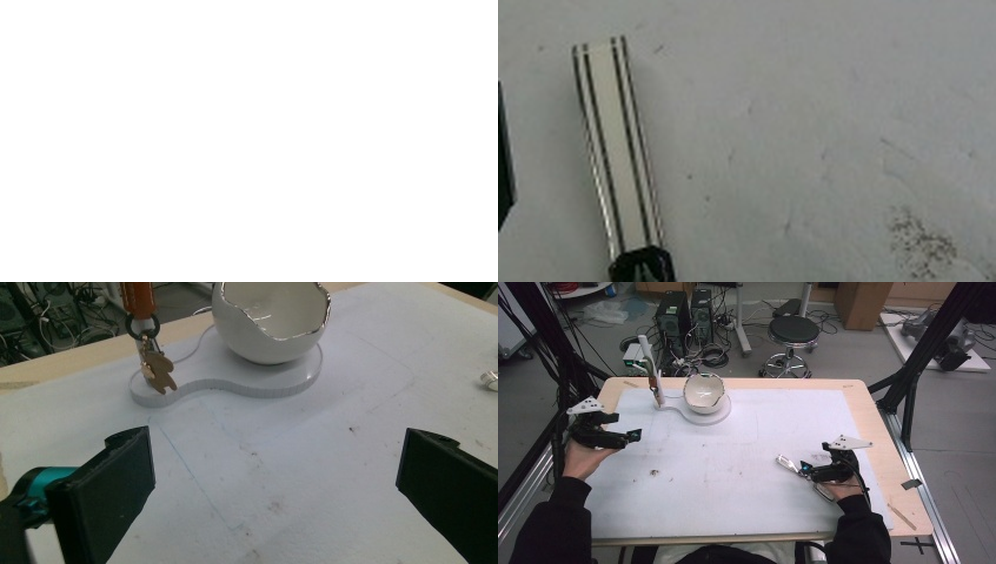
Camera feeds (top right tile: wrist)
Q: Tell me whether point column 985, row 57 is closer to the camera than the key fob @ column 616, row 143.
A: no
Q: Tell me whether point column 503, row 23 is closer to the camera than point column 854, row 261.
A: no
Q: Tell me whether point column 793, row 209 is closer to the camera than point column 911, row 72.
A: yes
